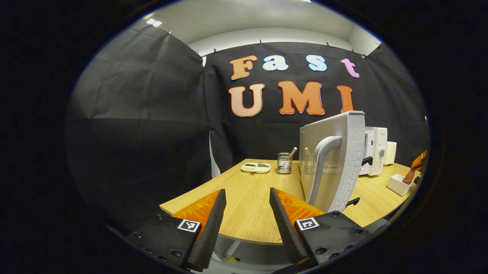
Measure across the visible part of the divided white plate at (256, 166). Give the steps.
Real span: about 15.8 cm
Opposite edges: (241, 166), (270, 168)
Span in pixels = sqrt((270 - 241)^2 + (168 - 166)^2) = 29 px
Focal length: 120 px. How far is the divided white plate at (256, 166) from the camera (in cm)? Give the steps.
Depth = focal length * real span / span in pixels = 120 * 15.8 / 29 = 65.4 cm
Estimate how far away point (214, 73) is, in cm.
106.7
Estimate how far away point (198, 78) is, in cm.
98.8
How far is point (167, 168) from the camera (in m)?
0.65
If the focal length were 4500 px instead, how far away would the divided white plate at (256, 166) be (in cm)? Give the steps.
Depth = focal length * real span / span in pixels = 4500 * 15.8 / 29 = 2451.7 cm
